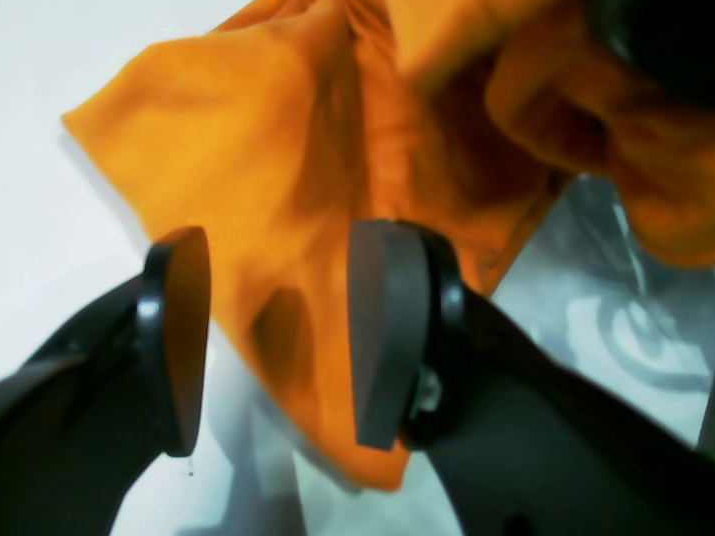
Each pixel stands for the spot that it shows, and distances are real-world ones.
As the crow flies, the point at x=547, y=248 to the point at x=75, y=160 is 19.1 centimetres.
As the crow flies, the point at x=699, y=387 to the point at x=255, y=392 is 21.1 centimetres.
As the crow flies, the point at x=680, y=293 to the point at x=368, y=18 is 19.6 centimetres.
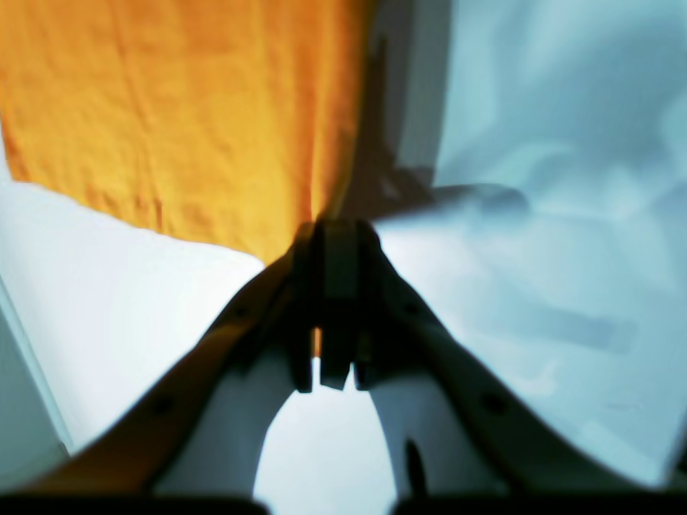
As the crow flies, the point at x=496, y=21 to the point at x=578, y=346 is 10.8 centimetres.
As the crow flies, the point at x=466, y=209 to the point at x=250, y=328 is 9.1 centimetres.
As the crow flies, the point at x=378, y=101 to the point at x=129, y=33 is 13.5 centimetres.
